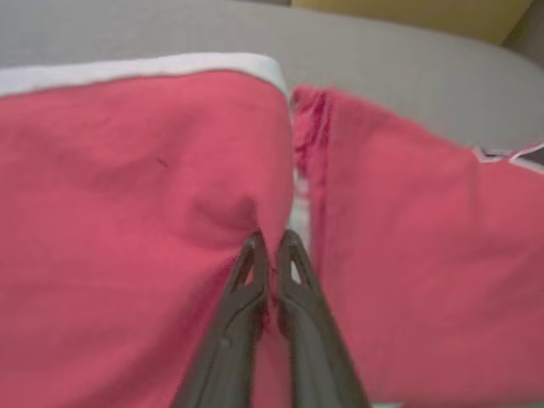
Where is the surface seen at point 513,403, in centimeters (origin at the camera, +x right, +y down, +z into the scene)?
(10.8, 8.9, 14.4)

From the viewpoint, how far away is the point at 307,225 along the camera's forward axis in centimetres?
16.0

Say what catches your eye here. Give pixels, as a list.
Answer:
- red cloth (70, 214)

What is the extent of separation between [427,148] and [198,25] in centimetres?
22.6

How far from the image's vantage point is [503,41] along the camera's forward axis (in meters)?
0.487

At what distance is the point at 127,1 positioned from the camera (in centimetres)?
31.2

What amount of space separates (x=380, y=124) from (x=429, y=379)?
0.127m

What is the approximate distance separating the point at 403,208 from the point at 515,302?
2.70 inches

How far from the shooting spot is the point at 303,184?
6.56 inches

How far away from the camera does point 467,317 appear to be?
15.4cm

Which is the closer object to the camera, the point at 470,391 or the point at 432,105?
the point at 470,391

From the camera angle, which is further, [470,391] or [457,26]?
[457,26]

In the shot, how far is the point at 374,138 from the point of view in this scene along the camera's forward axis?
7.15 inches

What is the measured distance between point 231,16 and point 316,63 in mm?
102

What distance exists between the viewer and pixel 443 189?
176 mm

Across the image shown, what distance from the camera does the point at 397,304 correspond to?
0.152 metres

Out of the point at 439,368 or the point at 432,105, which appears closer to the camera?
the point at 439,368

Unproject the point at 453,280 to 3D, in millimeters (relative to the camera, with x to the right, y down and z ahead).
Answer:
(87, 37, 160)
